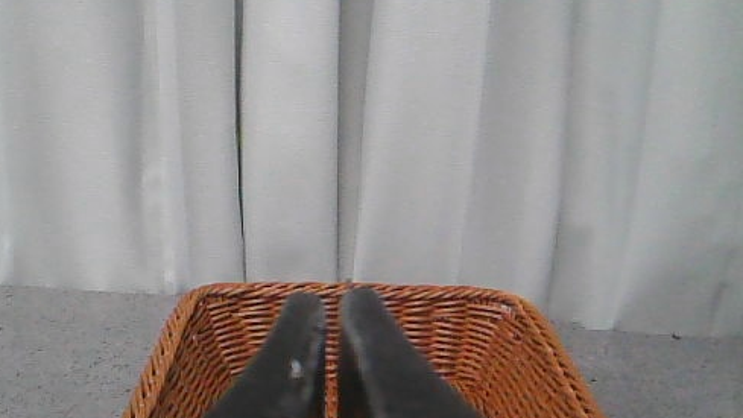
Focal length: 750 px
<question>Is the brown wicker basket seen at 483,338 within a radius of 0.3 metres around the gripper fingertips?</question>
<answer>Nope</answer>
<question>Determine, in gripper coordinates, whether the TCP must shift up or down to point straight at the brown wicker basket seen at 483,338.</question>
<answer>Down</answer>
